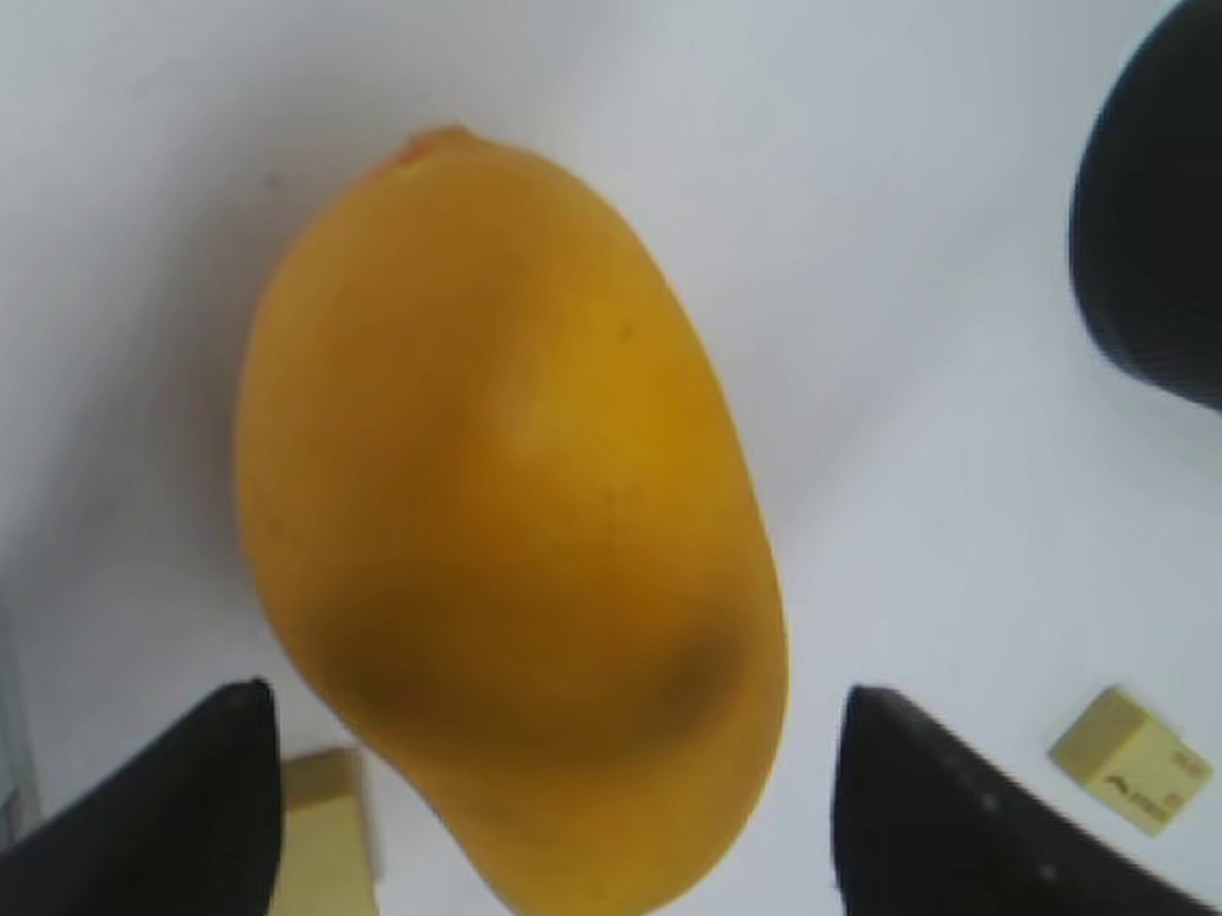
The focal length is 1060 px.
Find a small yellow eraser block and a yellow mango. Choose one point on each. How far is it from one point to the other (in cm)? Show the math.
Small yellow eraser block: pixel (1119, 753), depth ~ 22.6 cm
Yellow mango: pixel (511, 554), depth ~ 11.2 cm
Offset in the image plane ~ 13.6 cm
Depth offset = 22.6 - 11.2 = 11.4 cm
Total distance = sqrt(offset in the image plane**2 + depth offset**2) = sqrt(13.6**2 + 11.4**2) = 17.7 cm
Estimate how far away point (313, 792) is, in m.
0.174
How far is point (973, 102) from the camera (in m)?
0.167
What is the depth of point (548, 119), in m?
0.149
